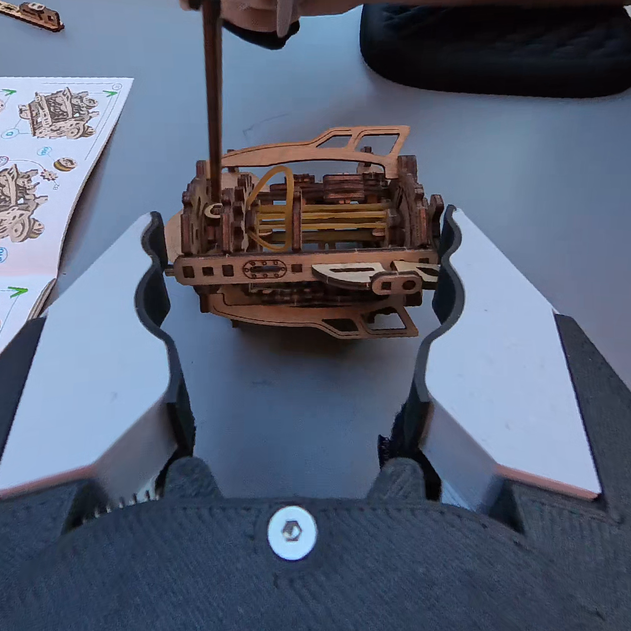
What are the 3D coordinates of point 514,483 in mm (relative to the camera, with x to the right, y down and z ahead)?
(28, 23, 65)

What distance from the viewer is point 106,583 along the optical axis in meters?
0.05

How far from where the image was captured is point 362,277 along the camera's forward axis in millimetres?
120

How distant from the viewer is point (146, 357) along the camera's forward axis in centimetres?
8.0

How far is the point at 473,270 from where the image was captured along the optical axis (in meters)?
0.10

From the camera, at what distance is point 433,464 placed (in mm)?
79

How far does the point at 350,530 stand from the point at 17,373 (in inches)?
2.51

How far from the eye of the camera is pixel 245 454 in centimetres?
16.8

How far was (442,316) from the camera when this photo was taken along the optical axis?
10.7cm

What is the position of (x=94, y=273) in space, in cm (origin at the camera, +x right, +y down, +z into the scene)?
(-5.3, -1.1, 9.8)

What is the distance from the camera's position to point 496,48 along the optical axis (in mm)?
237

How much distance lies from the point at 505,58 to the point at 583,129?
0.06 meters

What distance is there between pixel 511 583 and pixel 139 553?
1.66 inches

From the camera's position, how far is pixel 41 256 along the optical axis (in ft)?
0.64

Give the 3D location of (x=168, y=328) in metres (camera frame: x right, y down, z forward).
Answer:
(-0.066, 0.003, 0.186)
